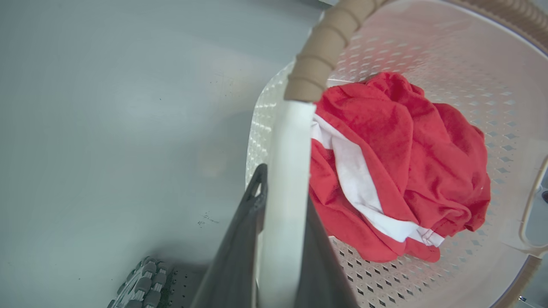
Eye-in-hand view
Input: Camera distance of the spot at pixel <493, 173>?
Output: 213 mm.
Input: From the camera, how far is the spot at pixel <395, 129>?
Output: 157 mm.
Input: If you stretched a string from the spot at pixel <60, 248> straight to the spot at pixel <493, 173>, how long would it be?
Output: 627 mm.
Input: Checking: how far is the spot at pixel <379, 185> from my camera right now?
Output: 157 mm.
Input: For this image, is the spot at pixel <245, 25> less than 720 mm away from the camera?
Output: Yes.
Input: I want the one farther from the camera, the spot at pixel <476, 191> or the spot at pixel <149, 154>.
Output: The spot at pixel <149, 154>.
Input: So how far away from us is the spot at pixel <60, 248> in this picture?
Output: 330 mm.
